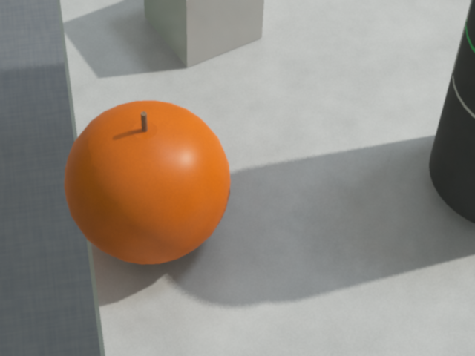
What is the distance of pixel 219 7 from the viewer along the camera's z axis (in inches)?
21.02

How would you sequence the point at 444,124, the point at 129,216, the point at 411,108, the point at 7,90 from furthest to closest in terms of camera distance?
the point at 7,90 > the point at 411,108 > the point at 444,124 > the point at 129,216

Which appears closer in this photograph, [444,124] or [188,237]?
[188,237]

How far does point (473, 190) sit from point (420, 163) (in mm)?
50

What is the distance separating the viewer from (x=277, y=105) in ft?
1.762

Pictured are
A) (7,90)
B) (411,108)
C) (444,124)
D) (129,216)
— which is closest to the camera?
(129,216)

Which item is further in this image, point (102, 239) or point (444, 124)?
point (444, 124)

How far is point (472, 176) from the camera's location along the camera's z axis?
463 mm

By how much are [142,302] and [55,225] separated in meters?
0.806

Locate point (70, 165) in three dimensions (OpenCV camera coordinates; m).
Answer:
(-0.073, -0.006, 0.440)

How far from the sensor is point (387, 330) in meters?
0.449

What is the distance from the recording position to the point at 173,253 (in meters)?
0.441

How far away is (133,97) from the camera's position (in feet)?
1.765

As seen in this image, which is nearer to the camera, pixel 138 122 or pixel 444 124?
pixel 138 122

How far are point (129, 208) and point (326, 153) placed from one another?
133 mm

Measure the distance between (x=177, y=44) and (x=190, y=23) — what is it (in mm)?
25

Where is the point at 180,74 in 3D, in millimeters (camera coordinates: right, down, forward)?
(-31, -56, 550)

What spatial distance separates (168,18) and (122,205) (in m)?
0.160

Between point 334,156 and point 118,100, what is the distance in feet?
0.388

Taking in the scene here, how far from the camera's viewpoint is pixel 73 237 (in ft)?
4.032

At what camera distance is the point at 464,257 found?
47.6 cm

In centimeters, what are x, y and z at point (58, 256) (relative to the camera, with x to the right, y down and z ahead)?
(-21.4, 9.4, 121.1)

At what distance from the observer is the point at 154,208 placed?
42.1 cm
